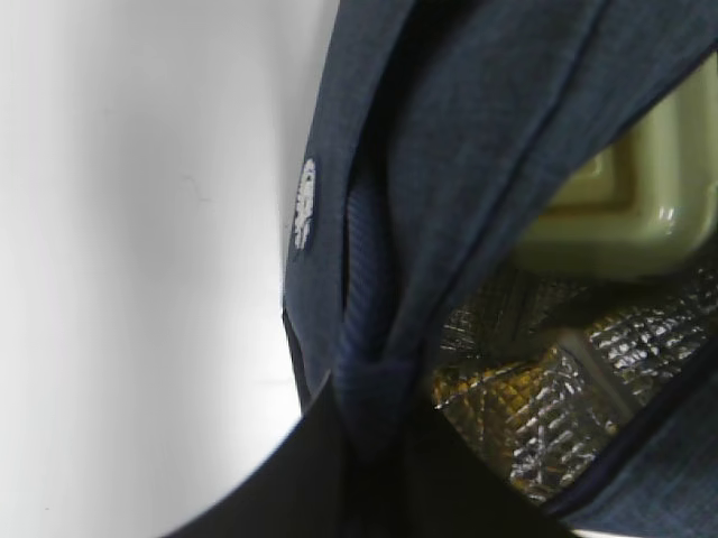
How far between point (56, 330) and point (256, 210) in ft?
0.335

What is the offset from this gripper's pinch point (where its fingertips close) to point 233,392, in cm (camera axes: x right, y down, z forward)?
(-5.8, 2.7, 12.3)

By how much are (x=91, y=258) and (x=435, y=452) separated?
20.3 centimetres

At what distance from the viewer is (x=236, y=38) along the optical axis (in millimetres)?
229

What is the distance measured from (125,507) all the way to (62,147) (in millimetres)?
160

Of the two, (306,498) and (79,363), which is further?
(79,363)

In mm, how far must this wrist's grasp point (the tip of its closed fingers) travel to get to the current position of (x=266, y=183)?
138

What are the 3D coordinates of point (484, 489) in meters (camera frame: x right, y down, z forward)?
(0.017, 0.032, 0.074)

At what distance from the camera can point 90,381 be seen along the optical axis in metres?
0.244

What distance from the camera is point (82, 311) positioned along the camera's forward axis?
241 millimetres

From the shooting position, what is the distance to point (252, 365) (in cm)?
24.2

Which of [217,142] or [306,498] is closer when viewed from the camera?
[306,498]

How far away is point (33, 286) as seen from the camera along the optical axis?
0.240 metres

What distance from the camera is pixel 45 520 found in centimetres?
25.0

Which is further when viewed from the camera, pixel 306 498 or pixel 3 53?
pixel 3 53

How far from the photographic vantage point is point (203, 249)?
0.779 feet

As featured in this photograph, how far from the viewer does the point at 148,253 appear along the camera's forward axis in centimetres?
23.8

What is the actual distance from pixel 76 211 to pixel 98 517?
0.450 ft

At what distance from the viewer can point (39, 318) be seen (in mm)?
242

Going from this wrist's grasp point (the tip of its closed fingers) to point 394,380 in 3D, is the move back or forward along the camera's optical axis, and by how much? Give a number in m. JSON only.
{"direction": "back", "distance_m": 0.023}

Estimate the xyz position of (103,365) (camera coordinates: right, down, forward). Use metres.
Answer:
(-0.112, 0.050, 0.243)

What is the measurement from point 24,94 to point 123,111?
42 millimetres

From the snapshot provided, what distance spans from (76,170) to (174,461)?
0.133 meters

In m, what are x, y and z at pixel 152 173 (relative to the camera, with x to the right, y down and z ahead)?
(-0.088, -0.033, 0.235)

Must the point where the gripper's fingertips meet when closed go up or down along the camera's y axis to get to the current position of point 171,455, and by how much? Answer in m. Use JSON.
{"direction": "down", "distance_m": 0.055}
